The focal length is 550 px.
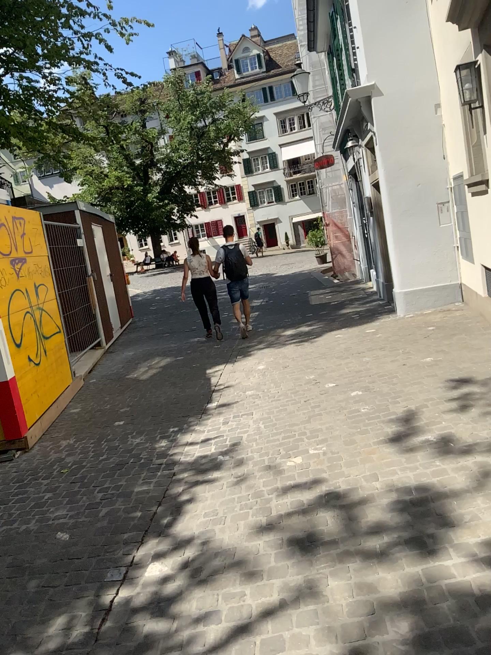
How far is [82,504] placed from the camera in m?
3.43

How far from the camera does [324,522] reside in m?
2.62

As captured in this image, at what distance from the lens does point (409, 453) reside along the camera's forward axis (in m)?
3.11

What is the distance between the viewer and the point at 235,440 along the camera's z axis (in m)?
4.05

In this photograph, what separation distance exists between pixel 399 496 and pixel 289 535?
1.88 ft

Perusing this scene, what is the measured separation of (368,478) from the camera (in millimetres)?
2936

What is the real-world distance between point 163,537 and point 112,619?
59cm

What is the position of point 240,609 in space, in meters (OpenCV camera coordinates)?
(-0.02, 1.12, 2.15)

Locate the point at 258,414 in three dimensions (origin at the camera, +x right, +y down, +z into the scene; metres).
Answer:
(0.10, 0.73, 4.50)

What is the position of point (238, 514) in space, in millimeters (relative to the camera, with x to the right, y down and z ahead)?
(-46, 1004, 2910)

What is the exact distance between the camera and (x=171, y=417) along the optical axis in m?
4.91

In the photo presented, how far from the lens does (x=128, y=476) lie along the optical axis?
12.3 ft

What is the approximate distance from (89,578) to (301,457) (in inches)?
55.9

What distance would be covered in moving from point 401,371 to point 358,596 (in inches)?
109

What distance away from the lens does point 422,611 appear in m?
1.90

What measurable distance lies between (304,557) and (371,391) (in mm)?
2120

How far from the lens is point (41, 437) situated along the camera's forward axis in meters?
4.85
